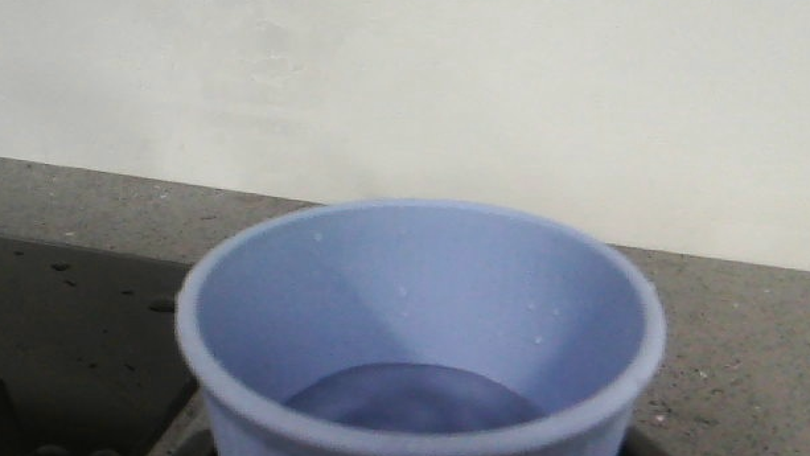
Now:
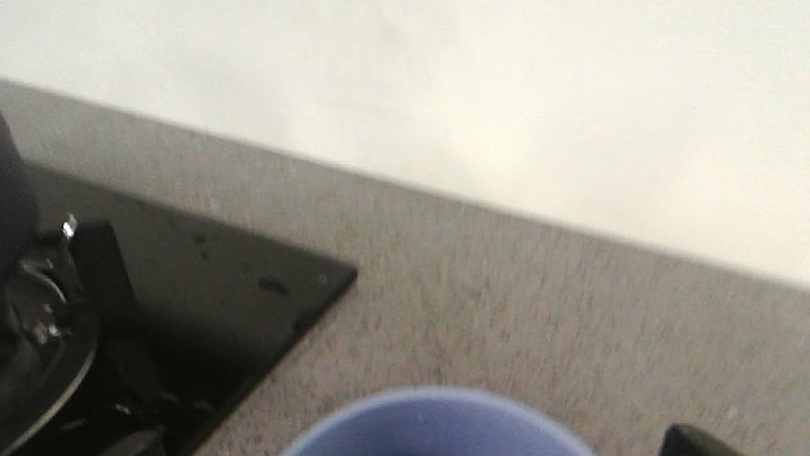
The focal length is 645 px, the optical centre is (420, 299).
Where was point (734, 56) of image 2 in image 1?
[629, 43]
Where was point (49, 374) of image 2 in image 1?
out of view
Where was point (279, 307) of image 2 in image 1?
hidden
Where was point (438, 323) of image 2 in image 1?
hidden
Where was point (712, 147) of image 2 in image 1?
[614, 136]
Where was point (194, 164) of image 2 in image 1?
[36, 193]
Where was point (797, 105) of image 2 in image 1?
[689, 88]
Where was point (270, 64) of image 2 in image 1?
[127, 75]
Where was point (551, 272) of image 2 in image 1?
hidden
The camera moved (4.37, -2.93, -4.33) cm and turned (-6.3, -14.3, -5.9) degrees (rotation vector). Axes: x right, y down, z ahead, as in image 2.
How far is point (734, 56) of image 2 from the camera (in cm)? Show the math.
In image 1: (629, 43)
Lens distortion: small
Corrected for the turn = (629, 43) rotated by (6.3, 14.3, 5.9) degrees = (881, -48)
Parallax in x = 881 - 734 = 147 px
Pixels from centre = 881 - 420 = 461 px
Depth = (focal length * move right - pixels from centre * move ahead) / parallax = (645 * 4.37 - 461 * (-4.33)) / 147 = (2818.65 - (-1996.13)) / 147 = 4814.78 / 147 = 32.8 cm
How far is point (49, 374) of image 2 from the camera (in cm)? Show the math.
In image 1: out of view, so can't triangulate
Depth by eye ≈ 29.4 cm
